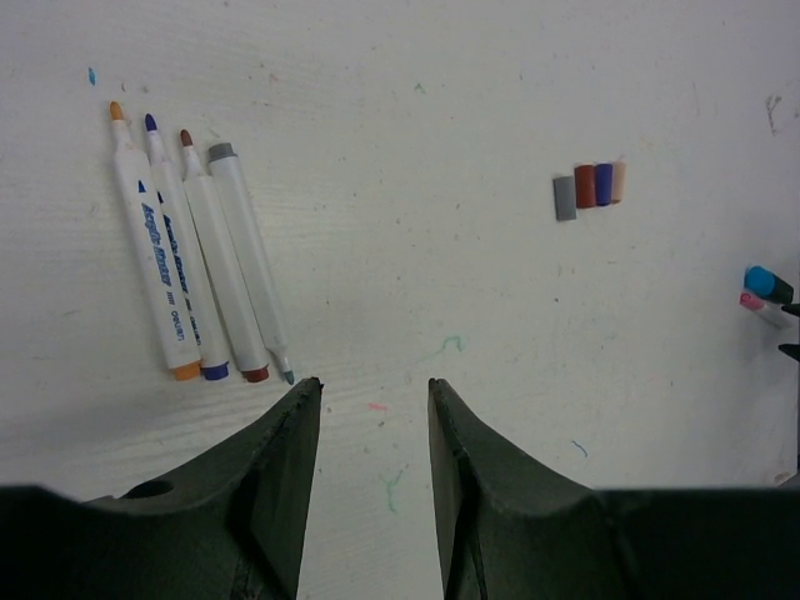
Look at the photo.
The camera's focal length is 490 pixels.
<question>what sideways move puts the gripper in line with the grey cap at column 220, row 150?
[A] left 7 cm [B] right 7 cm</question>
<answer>[A]</answer>
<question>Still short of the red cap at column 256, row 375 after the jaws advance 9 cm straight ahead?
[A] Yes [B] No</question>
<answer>[B]</answer>
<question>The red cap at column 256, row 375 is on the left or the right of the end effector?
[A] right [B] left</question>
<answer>[B]</answer>
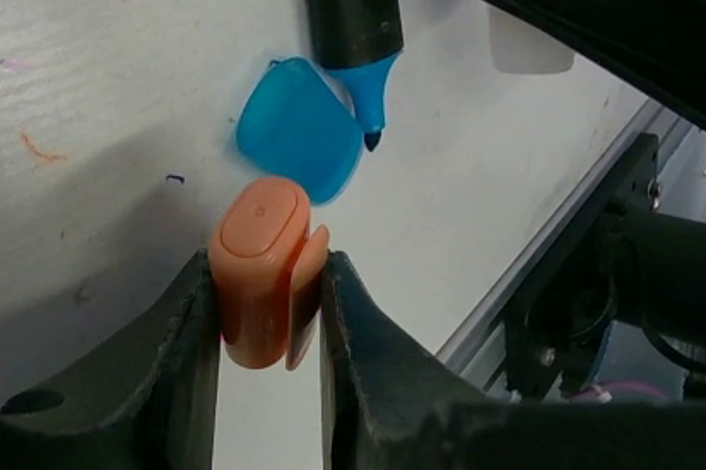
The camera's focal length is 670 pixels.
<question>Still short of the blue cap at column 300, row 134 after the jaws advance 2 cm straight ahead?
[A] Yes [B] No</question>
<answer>[A]</answer>
